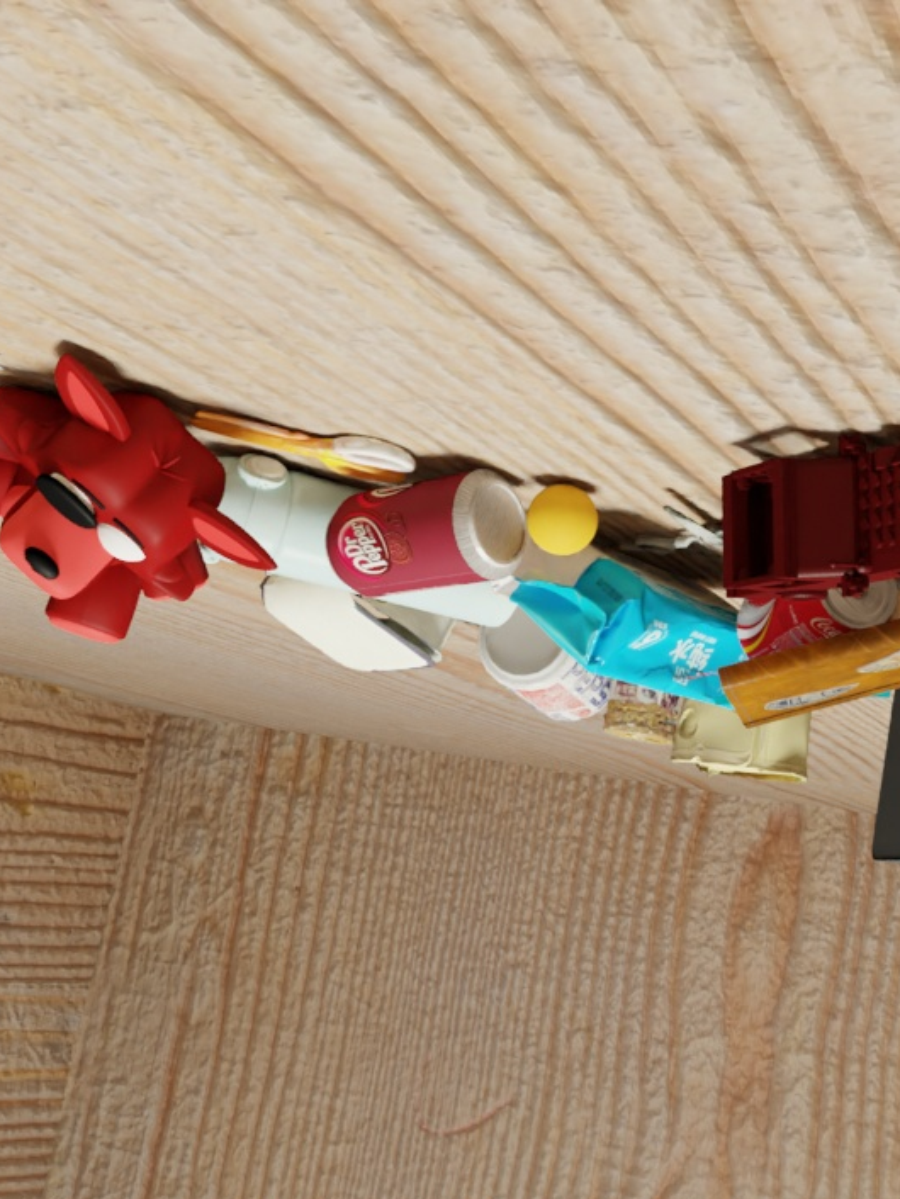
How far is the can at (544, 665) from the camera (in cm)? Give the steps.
Edge pixels: (484, 628), (596, 716)
Physical span across the line of sight ≈ 10.8 cm
Span in pixels = √((596 − 484)² + (716 − 628)²) = 142 px
Focal length ≈ 1560 px
Distance from the camera = focal length × physical span / span in pixels = 1560 × 10.8 / 142 = 118.6 cm
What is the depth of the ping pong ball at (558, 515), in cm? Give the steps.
Edge pixels: (525, 519), (599, 519)
Physical span across the line of sight ≈ 4.2 cm
Span in pixels = 599 − 525 = 74 px
Distance from the camera = focal length × physical span / span in pixels = 1560 × 4.2 / 74 = 88.5 cm
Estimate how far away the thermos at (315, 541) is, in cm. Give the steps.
Edge pixels: (218, 509), (521, 533)
Physical span across the line of sight ≈ 19.2 cm
Span in pixels = √((521 − 218)² + (533 − 509)²) = 304 px
Distance from the camera = focal length × physical span / span in pixels = 1560 × 19.2 / 304 = 98.5 cm
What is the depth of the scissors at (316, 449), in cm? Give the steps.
Edge pixels: (189, 425), (417, 463)
Physical span across the line of sight ≈ 12.8 cm
Span in pixels = √((417 − 189)² + (463 − 425)²) = 231 px
Distance from the camera = focal length × physical span / span in pixels = 1560 × 12.8 / 231 = 86.4 cm
